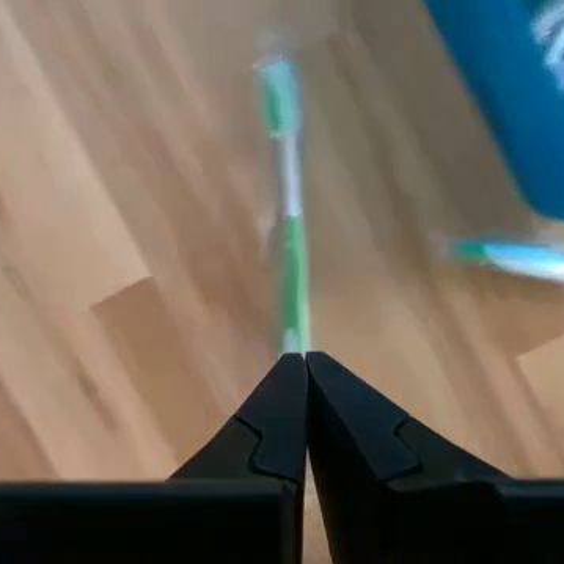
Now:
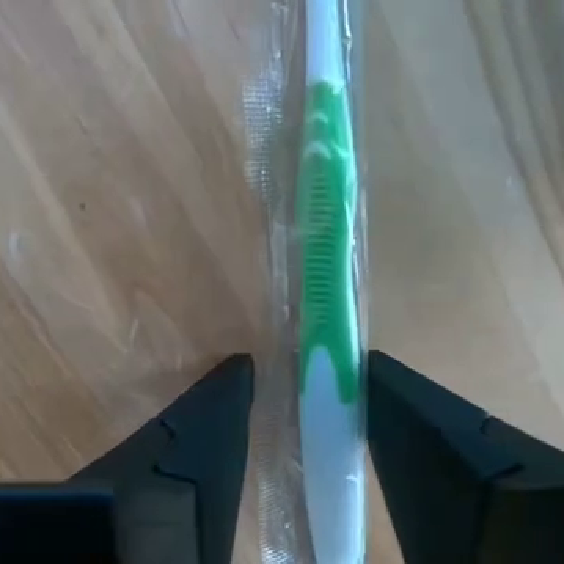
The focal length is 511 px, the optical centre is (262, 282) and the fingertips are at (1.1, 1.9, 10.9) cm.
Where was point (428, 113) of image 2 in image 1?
[339, 223]
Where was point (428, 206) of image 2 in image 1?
[340, 261]
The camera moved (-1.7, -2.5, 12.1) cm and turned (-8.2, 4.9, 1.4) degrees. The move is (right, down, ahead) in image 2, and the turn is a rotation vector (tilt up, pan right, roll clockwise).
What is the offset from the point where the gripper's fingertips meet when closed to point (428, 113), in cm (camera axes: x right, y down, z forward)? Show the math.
Same point in image 1: (339, 223)
Lens distortion: small
Corrected for the turn = (339, 223) rotated by (8.2, -4.9, -1.4) degrees = (294, 147)
Disparity in x = 294 − 428 = -134 px
Pixels from centre = 294 − 262 = 32 px
Depth = (focal length × move right − pixels from centre × move ahead) / disparity = (511 × (-1.7) − 32 × 12.1) / (-134) = (-868.7 − 387.2) / (-134) = -1255.9 / (-134) = 9.4 cm
Right of the camera = (x − centre x) × depth / focal length = (428 − 262) × 9.4 / 511 = 3.1 cm
Down from the camera = (y − centre y) × depth / focal length = (113 − 282) × 9.4 / 511 = -3.1 cm
Offset = (right, down, depth) − fingertips = (3.1, -3.1, 9.4) − (1.1, 1.9, 10.9) = (2.0, -5.0, -1.5) cm
Between the fingers? no
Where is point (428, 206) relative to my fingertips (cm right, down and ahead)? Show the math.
Same point in image 1: (340, 261)
Lens distortion: small
Corrected for the turn = (340, 261) rotated by (8.2, -4.9, -1.4) degrees = (295, 186)
Disparity in x = 295 − 428 = -133 px
Pixels from centre = 295 − 262 = 33 px
Depth = (focal length × move right − pixels from centre × move ahead) / disparity = (511 × (-1.7) − 33 × 12.1) / (-133) = (-868.7 − 399.3) / (-133) = -1268 / (-133) = 9.5 cm
Right of the camera = (x − centre x) × depth / focal length = (428 − 262) × 9.5 / 511 = 3.1 cm
Down from the camera = (y − centre y) × depth / focal length = (206 − 282) × 9.5 / 511 = -1.4 cm
Offset = (right, down, depth) − fingertips = (3.1, -1.4, 9.5) − (1.1, 1.9, 10.9) = (2.0, -3.3, -1.4) cm
Between the fingers? no
